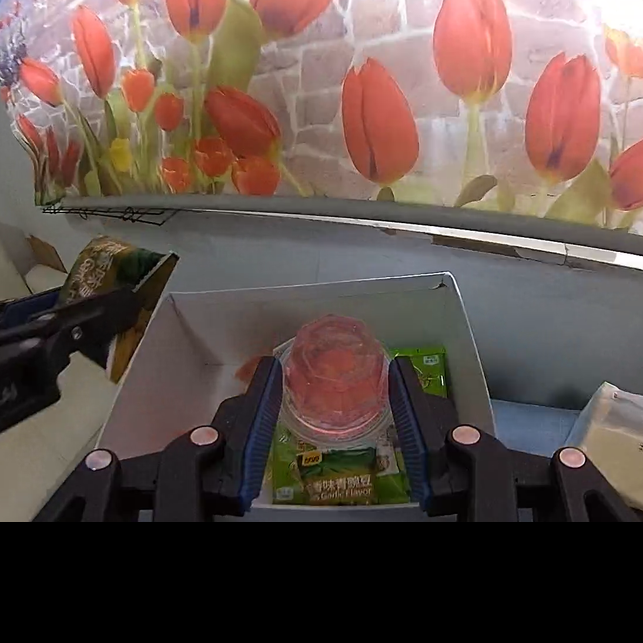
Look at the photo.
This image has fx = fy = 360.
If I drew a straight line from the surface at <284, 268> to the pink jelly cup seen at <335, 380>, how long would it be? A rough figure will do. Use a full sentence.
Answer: The distance from the surface at <284, 268> to the pink jelly cup seen at <335, 380> is 363 mm.
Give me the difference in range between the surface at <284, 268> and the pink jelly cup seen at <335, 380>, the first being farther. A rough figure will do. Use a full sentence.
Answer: The distance from the camera to the surface at <284, 268> exceeds that to the pink jelly cup seen at <335, 380> by 358 mm.
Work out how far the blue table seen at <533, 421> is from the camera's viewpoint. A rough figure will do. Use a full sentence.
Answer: The depth of the blue table seen at <533, 421> is 295 mm.
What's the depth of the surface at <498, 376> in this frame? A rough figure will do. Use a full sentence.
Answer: The surface at <498, 376> has a depth from the camera of 410 mm.
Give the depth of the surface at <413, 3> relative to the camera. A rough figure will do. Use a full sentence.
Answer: The depth of the surface at <413, 3> is 202 mm.
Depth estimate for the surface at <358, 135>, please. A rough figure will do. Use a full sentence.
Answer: In camera coordinates, the surface at <358, 135> has a depth of 281 mm.
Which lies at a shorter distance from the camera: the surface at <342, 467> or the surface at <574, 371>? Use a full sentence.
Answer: From the camera's viewpoint, the closer of the surface at <342, 467> and the surface at <574, 371> is the surface at <342, 467>.
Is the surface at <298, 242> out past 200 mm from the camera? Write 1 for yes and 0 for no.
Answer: 1
